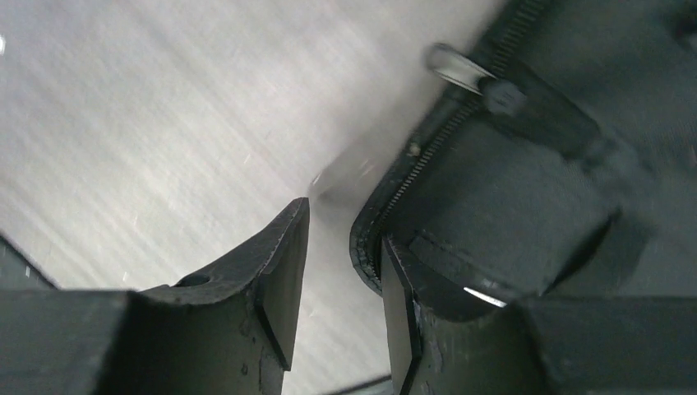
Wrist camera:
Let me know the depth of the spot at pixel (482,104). 12.6 cm
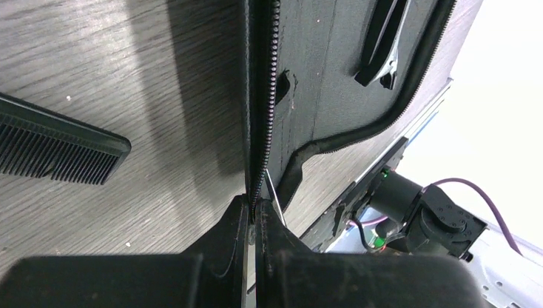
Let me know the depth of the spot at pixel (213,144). 16.0 cm
